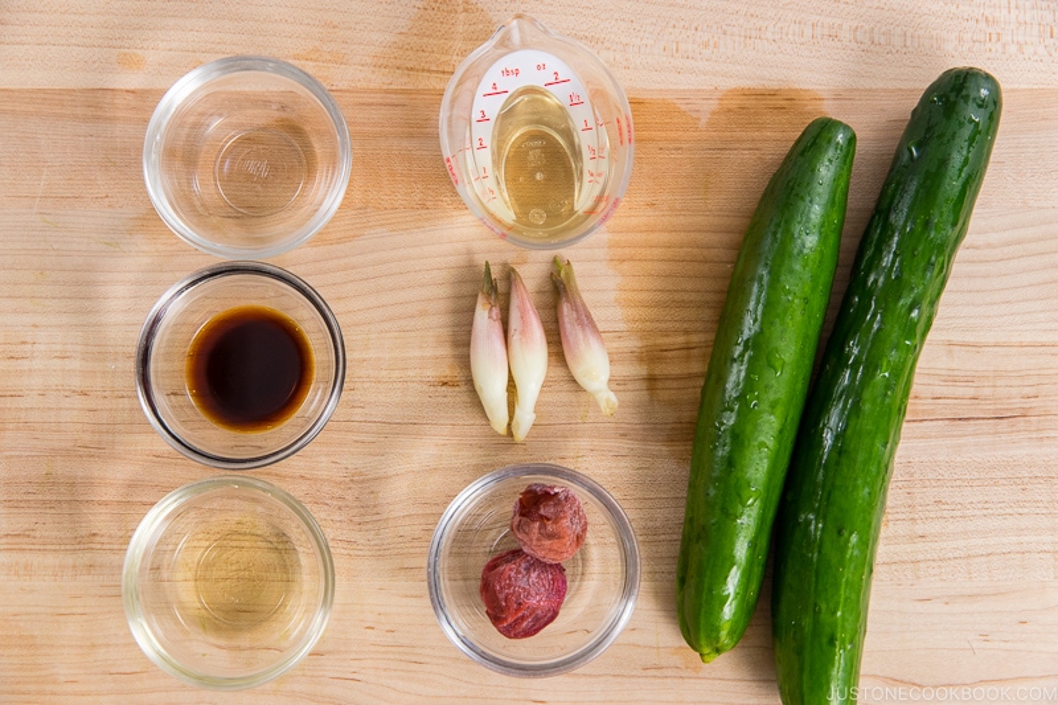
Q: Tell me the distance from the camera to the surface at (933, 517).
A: 16.8 in
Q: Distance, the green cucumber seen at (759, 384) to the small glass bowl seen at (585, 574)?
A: 3.7 in
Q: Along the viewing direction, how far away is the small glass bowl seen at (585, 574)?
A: 16.6 in
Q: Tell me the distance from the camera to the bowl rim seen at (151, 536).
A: 16.5 in
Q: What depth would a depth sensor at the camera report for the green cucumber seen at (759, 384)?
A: 15.5 in
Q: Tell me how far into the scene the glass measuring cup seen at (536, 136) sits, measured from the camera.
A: 16.7 in
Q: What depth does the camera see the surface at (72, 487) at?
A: 16.7 in
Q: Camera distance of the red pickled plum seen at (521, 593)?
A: 15.7 in
